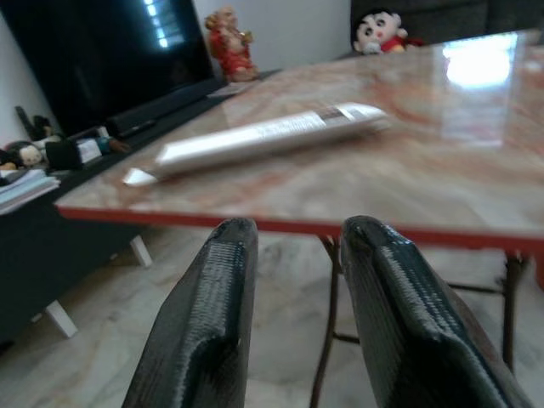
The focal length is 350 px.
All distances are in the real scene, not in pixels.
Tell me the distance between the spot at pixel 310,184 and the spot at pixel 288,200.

Around 36 mm, point to point.

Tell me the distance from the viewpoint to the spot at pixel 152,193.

Estimated at 426 mm.

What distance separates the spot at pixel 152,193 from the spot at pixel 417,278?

Estimated: 403 mm.

